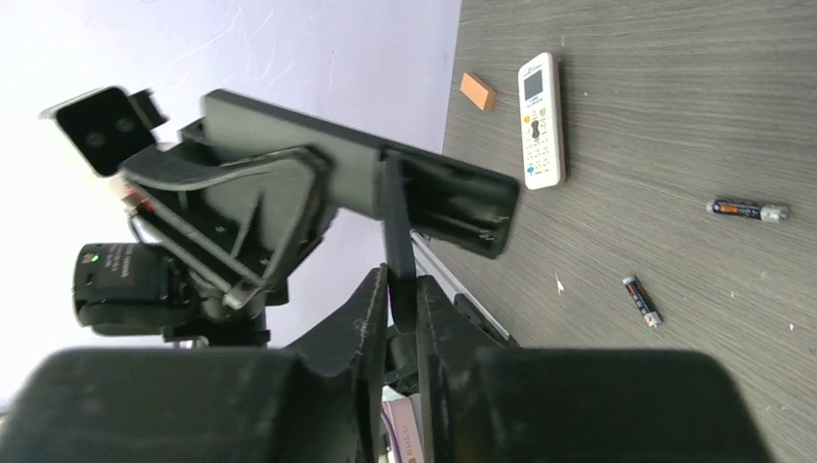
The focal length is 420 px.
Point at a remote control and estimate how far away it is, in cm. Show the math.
Position in the image: (540, 111)
Edge pixels: (537, 56), (545, 186)
Size in the image = √((545 − 537)² + (186 − 56)²) = 130 px
Real size ≈ 13.1 cm
Distance from the camera = focal length × real size / size in the image = 420 × 13.1 / 130 = 42.3 cm
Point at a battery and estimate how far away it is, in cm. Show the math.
Position in the image: (642, 301)
Edge pixels: (627, 278), (657, 325)
Size in the image = √((657 − 627)² + (325 − 278)²) = 56 px
Real size ≈ 4.2 cm
Distance from the camera = focal length × real size / size in the image = 420 × 4.2 / 56 = 31.5 cm
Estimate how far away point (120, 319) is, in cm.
27.3
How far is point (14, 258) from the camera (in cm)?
58.5
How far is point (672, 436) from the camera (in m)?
0.030
